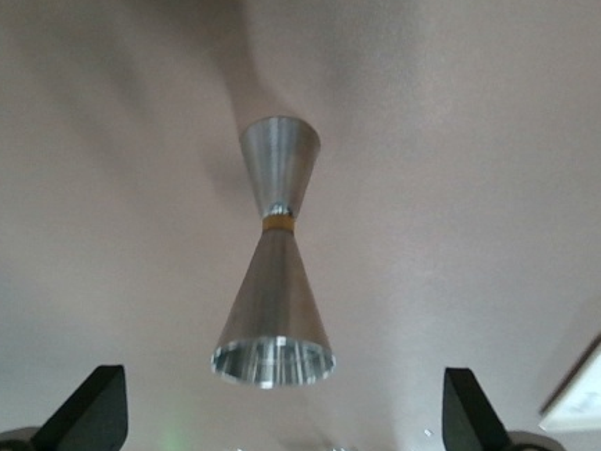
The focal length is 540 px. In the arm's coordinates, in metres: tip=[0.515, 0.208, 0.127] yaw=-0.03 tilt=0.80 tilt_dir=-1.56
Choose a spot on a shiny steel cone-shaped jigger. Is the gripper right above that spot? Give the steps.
Shiny steel cone-shaped jigger: pixel (293, 353)
Spot straight below the gripper: (280, 100)
Offset right in the picture ≈ 0.001 m
Offset up in the picture ≈ -0.037 m
Picture right, in the arm's axes = (cos(yaw), sin(yaw)) = (cos(-0.03), sin(-0.03)) = (1.000, -0.030)
Picture up, in the arm's axes = (-sin(yaw), cos(yaw)) = (0.030, 1.000)
Move = offset right × picture right + offset up × picture up = 0.001 × (1.000, -0.030) + (-0.037) × (0.030, 1.000) = (0.000, -0.037) m
Goal = tip + move = (0.515, 0.208) + (0.000, -0.037) = (0.515, 0.171) m
Length of the move = √(0.000² + (-0.037)²) = 0.037 m
Lined up (within 0.02 m)? 0.037 ≥ 0.02, so no
